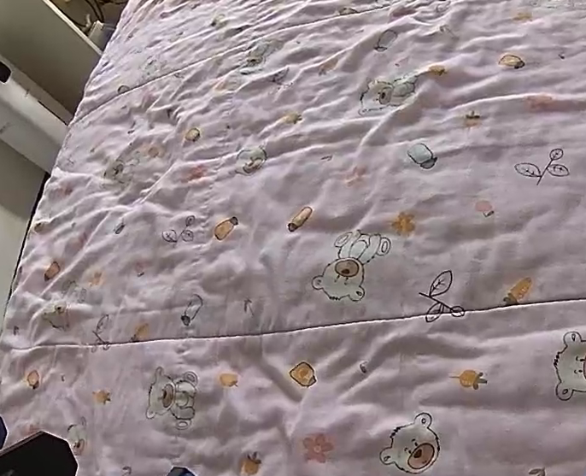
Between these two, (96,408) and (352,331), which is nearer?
(352,331)

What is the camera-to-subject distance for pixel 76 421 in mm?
442

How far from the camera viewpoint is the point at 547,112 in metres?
0.367

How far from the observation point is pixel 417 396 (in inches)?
12.28

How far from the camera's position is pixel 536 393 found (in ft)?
0.907

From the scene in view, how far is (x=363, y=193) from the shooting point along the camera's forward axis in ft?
1.332

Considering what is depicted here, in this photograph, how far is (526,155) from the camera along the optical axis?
0.357m

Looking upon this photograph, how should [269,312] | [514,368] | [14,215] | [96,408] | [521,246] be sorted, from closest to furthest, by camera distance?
[514,368] → [521,246] → [269,312] → [96,408] → [14,215]

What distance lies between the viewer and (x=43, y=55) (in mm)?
1460

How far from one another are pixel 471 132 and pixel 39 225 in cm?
51.4

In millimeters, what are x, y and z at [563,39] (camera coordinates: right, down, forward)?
(225, -185, 395)

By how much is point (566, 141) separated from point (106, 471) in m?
0.454

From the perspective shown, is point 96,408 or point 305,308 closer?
point 305,308

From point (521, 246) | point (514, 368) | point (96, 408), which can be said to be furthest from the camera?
point (96, 408)

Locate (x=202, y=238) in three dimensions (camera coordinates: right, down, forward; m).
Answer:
(-0.080, -0.001, 0.464)

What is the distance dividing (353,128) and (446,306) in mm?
187

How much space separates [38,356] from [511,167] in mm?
483

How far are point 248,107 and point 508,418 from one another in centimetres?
38.7

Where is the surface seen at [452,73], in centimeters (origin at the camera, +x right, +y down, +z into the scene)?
(13.2, -14.7, 42.8)

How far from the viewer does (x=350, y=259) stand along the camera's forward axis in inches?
14.98

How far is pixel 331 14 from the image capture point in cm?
55.2

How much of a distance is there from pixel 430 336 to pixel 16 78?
155.6 cm
